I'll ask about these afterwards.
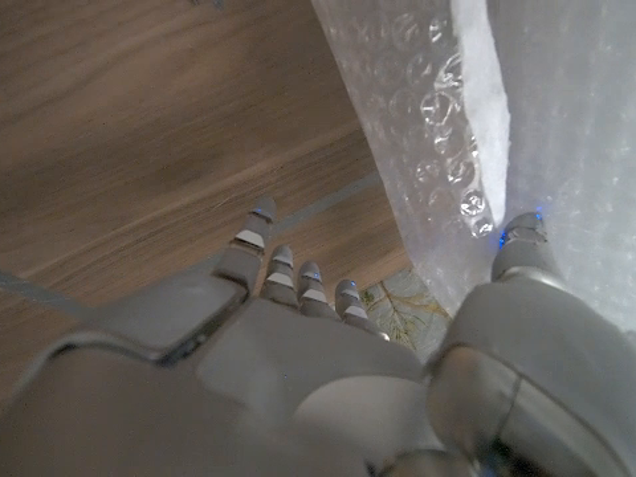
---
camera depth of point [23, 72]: 20.7 cm.
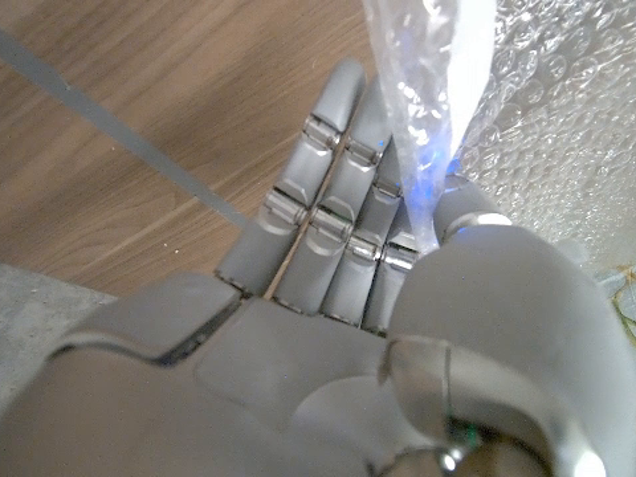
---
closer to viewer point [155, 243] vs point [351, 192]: Point [351, 192].
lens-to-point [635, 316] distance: 33.3 cm.
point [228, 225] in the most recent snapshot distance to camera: 39.4 cm.
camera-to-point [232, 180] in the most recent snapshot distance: 34.1 cm.
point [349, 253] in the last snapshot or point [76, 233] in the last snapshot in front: Point [349, 253] in the last snapshot.
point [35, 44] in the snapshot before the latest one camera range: 20.0 cm.
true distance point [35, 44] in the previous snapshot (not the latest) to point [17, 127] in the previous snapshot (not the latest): 5.6 cm.
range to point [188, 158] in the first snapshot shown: 27.7 cm.
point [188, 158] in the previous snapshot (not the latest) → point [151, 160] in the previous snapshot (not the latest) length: 2.7 cm.
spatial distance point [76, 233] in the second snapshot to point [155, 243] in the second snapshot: 7.2 cm.
